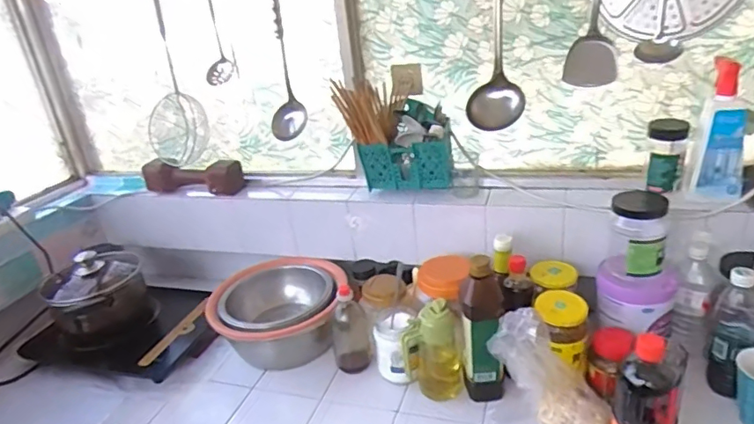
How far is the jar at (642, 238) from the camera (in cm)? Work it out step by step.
Edge pixels: (638, 189), (638, 276)
Physical span ≈ 15.1 cm
Span in pixels = 276 − 189 = 87 px
Focal length ≈ 520 px
Depth = focal length × physical span ÷ span in pixels = 520 × 15.1 ÷ 87 = 90.3 cm
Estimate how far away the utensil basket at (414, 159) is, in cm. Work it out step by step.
Edge pixels: (355, 145), (451, 145)
Physical span ≈ 19.7 cm
Span in pixels = 451 − 355 = 96 px
Depth = focal length × physical span ÷ span in pixels = 520 × 19.7 ÷ 96 = 106.7 cm
